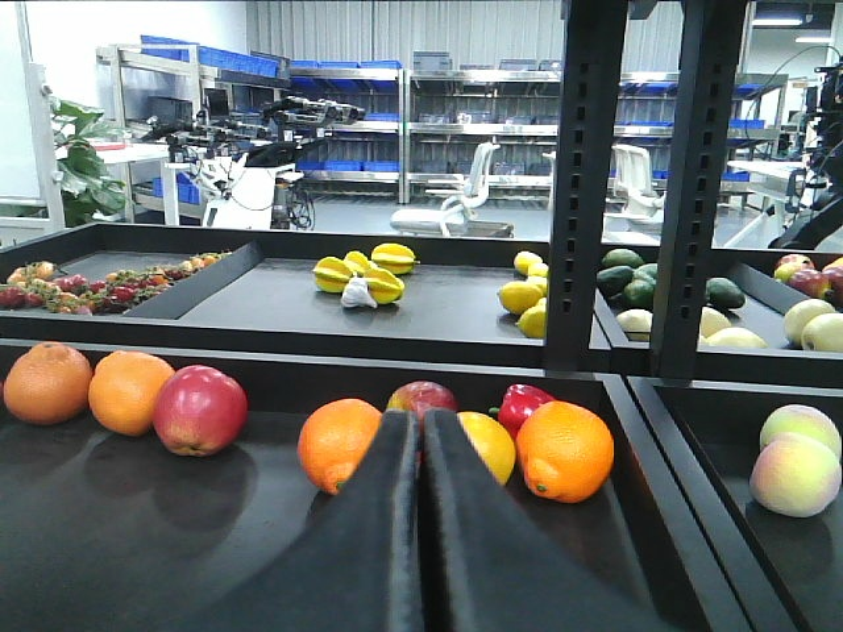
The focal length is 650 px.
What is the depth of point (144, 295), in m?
1.218
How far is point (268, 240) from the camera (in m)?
1.576
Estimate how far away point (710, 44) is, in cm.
67.8
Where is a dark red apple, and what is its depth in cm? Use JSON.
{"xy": [200, 404], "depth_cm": 67.5}
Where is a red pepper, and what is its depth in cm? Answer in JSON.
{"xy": [522, 398], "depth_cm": 71.1}
